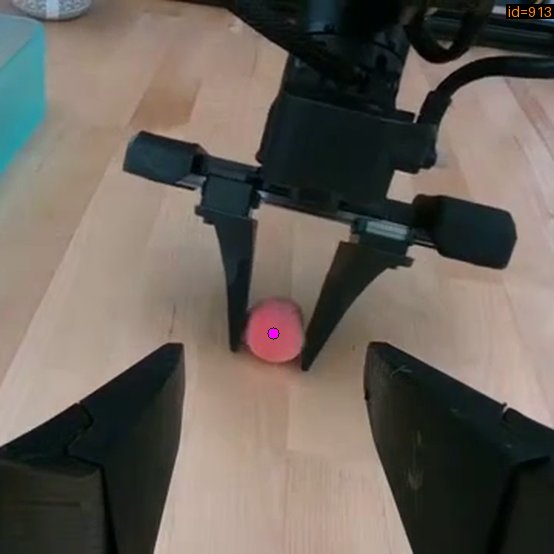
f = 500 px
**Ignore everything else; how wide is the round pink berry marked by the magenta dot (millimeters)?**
Around 29 mm, I'd say.

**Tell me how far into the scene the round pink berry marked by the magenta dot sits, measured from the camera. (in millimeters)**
Around 256 mm.

